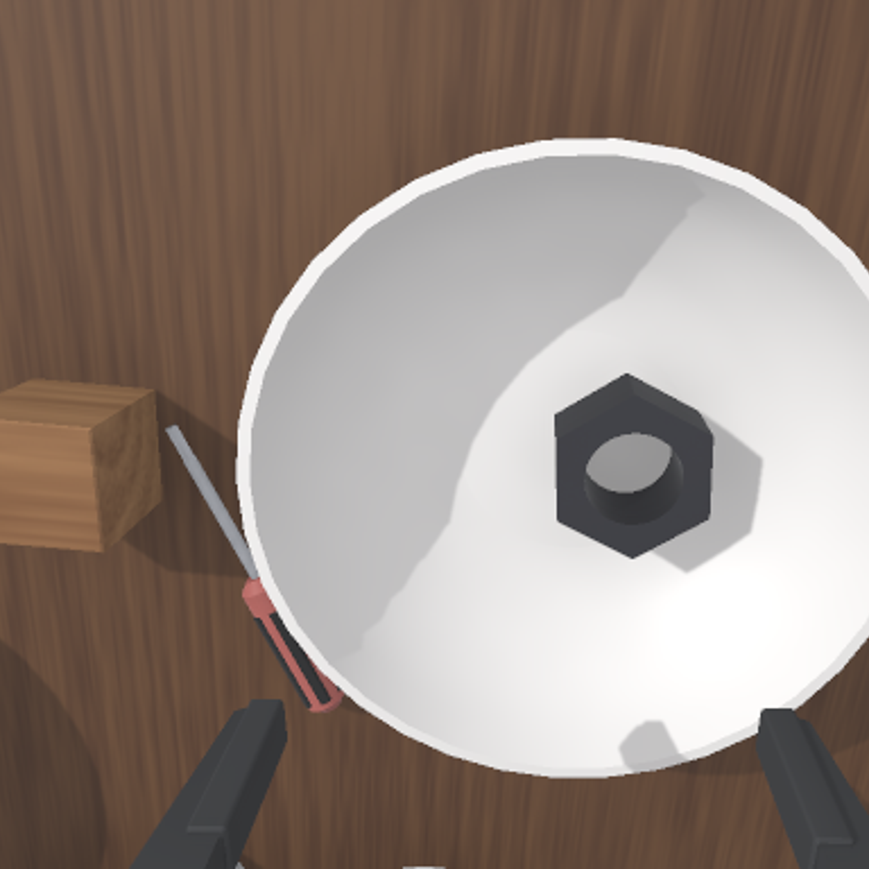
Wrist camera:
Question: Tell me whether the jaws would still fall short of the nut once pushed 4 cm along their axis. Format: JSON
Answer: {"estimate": true}

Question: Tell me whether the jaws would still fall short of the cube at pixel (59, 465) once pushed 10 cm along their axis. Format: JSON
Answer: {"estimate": false}

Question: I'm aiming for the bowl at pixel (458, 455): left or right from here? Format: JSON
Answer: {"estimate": "left"}

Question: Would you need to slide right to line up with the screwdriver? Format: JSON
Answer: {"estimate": false}

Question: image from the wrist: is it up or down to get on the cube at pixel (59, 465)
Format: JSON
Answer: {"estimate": "up"}

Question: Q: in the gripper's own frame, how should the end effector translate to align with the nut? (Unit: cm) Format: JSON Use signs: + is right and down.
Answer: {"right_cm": 3.4, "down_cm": -0.2}

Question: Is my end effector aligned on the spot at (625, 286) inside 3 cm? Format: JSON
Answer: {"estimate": false}

